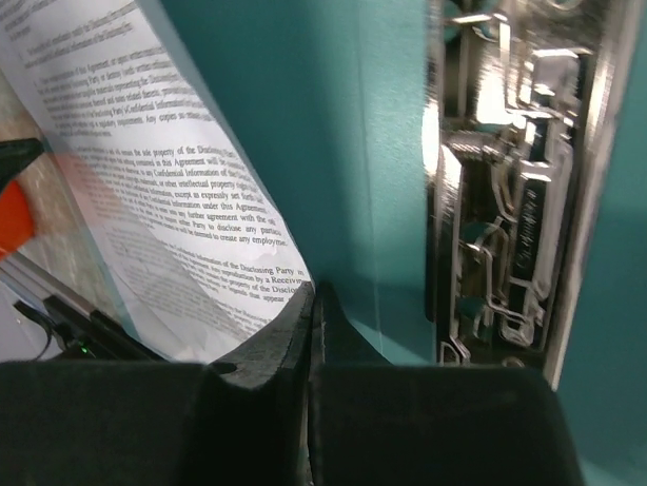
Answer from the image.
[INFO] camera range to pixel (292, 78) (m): 0.117
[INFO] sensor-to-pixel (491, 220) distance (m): 0.098
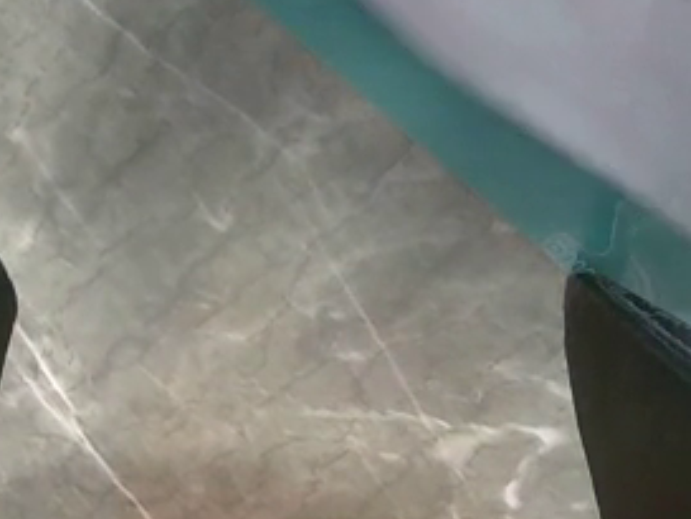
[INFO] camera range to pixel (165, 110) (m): 0.143
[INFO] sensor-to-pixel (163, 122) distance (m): 0.144
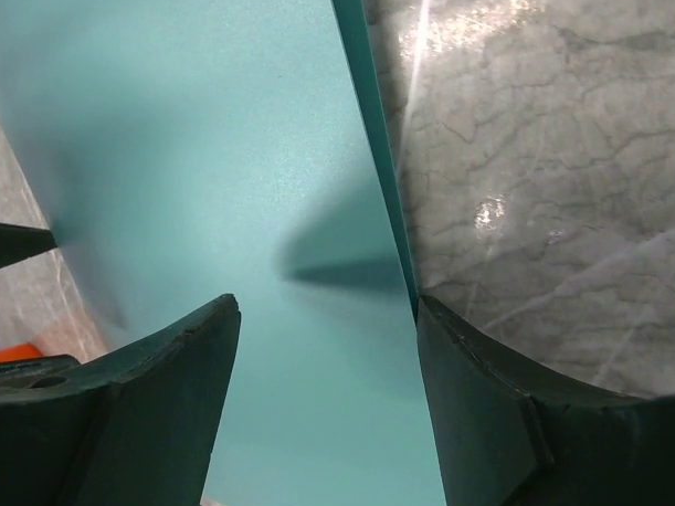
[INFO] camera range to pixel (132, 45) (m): 0.185
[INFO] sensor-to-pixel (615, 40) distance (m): 0.091
